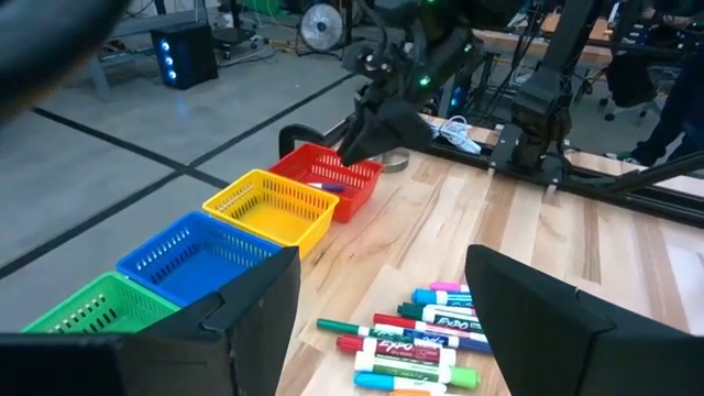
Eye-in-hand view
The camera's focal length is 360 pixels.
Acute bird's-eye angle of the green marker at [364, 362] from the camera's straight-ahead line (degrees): 84
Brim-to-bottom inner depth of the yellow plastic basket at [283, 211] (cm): 5.3
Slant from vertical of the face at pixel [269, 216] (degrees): 89
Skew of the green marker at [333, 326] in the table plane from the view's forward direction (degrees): 79
